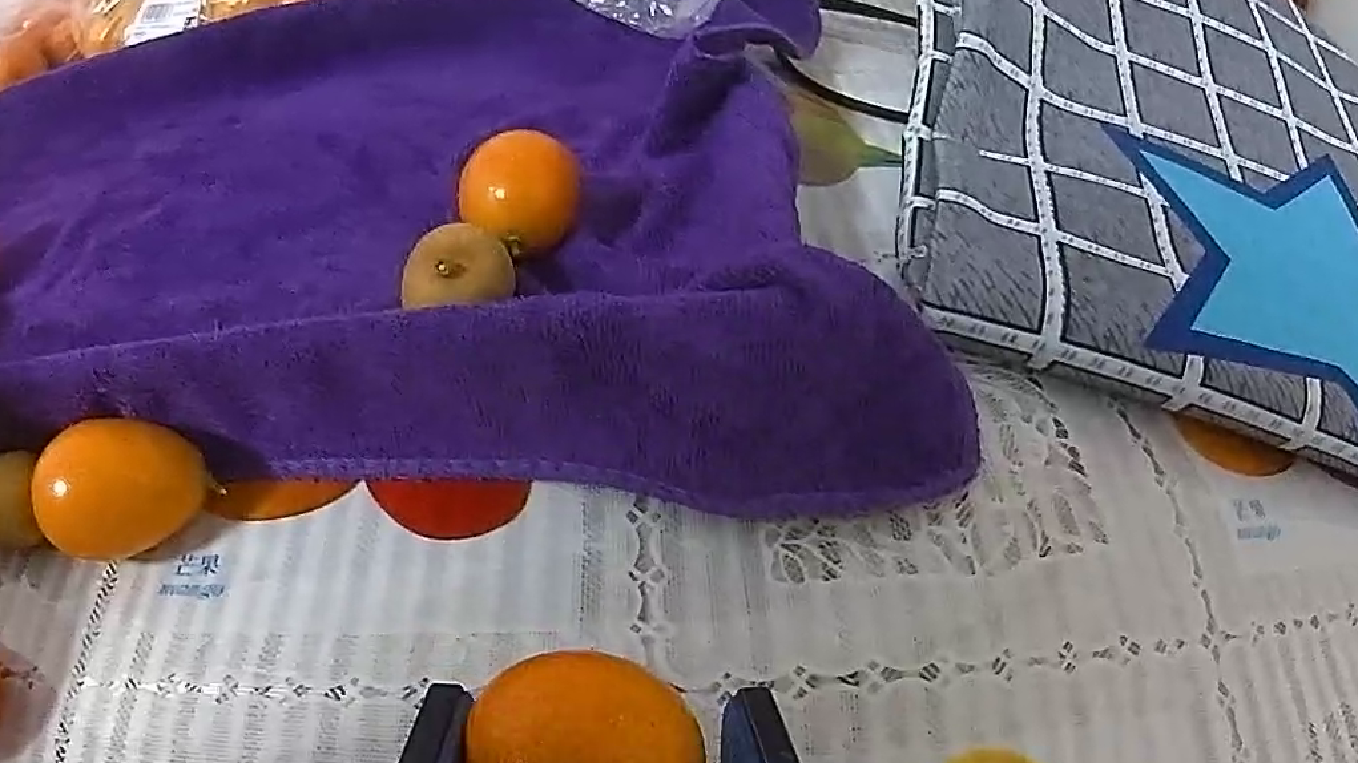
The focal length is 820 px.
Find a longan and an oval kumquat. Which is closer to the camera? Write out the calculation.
Longan: pixel (458, 266), depth: about 17.5 cm
Oval kumquat: pixel (584, 761), depth: about 10.0 cm
Depths: 10.0 < 17.5
Answer: oval kumquat
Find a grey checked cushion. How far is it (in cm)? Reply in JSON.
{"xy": [1156, 129], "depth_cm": 21.3}
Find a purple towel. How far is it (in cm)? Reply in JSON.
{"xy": [265, 235], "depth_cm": 22.6}
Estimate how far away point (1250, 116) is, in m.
0.210
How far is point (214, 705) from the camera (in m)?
0.146
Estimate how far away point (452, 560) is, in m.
0.164
